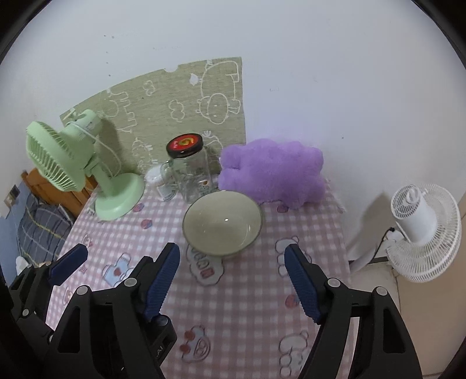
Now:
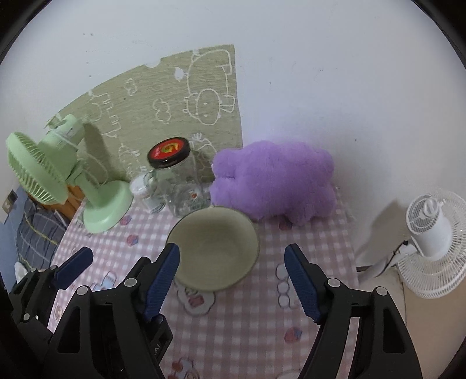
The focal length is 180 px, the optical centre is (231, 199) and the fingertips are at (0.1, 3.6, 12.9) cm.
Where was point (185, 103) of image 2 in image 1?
[198, 104]
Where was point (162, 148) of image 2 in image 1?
[179, 141]
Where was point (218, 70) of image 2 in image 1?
[227, 78]
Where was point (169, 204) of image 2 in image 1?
[181, 191]
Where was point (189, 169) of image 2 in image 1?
[201, 161]
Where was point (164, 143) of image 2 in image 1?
[181, 137]
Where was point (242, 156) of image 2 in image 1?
[246, 151]
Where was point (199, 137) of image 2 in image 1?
[208, 134]
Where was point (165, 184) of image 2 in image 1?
[177, 174]
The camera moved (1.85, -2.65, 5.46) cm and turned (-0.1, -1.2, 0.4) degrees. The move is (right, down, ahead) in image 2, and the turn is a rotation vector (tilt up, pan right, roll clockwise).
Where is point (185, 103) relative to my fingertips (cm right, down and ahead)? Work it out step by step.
Same point in image 1: (198, 104)
Lens distortion: too large to triangulate
Depth ≈ 27.8 cm
Right of the camera ≈ -8.2 cm
Down from the camera ≈ -17.1 cm
From the fingertips = (right, down, depth) - fingertips = (-8.2, -17.1, 27.8) - (0.1, 3.6, 12.9) = (-8.3, -20.7, 14.9) cm
Between the fingers? no
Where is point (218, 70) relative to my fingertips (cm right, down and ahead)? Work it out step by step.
Same point in image 1: (227, 78)
Lens distortion: too large to triangulate
Depth ≈ 22.9 cm
Right of the camera ≈ -2.1 cm
Down from the camera ≈ -20.4 cm
From the fingertips = (right, down, depth) - fingertips = (-2.1, -20.4, 22.9) - (0.1, 3.6, 12.9) = (-2.2, -24.0, 10.0) cm
Between the fingers? no
